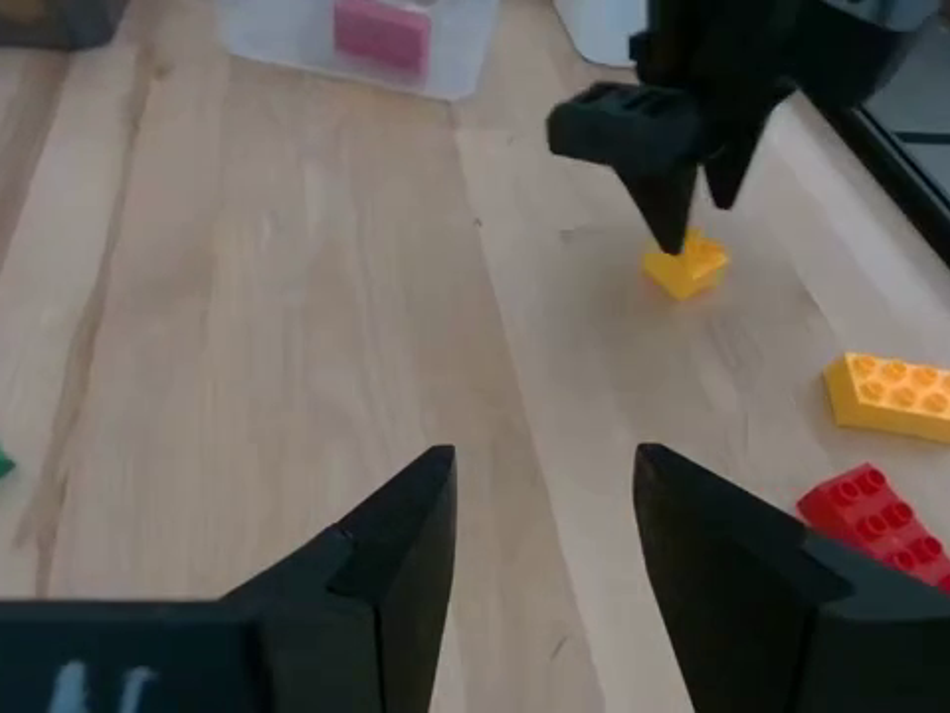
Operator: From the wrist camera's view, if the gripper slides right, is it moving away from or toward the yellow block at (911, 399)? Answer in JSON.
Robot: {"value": "toward"}
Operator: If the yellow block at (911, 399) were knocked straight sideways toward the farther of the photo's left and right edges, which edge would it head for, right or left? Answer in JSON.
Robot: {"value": "left"}
